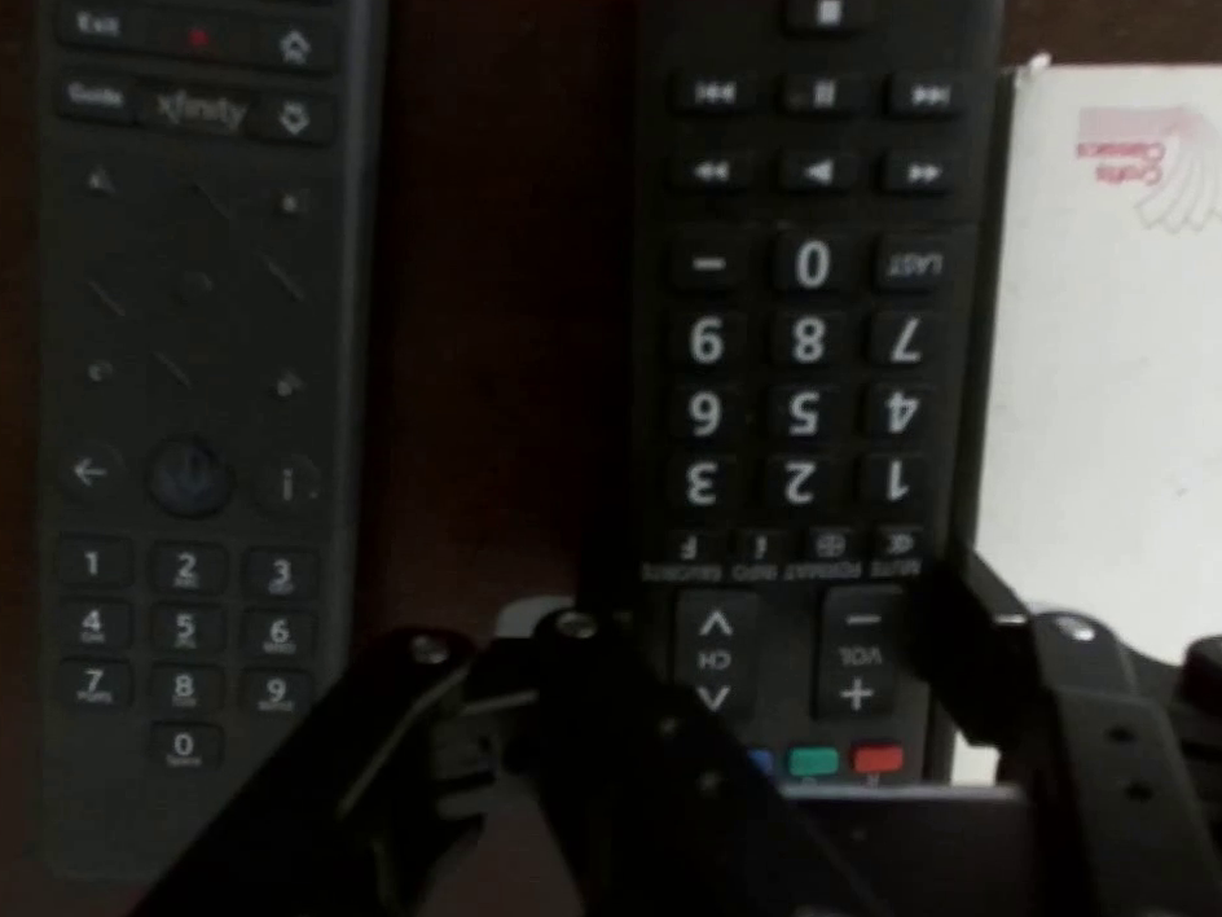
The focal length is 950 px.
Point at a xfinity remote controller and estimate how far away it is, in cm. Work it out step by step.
Pixel: (199, 380)
Edges: (39, 438), (360, 438)
Size in pixels = 360 - 39 = 321 px
True size ≈ 4.4 cm
Distance from the camera = focal length * true size / size in pixels = 950 * 4.4 / 321 = 13.0 cm
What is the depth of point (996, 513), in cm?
16.3
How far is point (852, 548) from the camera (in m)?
0.144
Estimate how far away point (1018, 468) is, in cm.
16.2
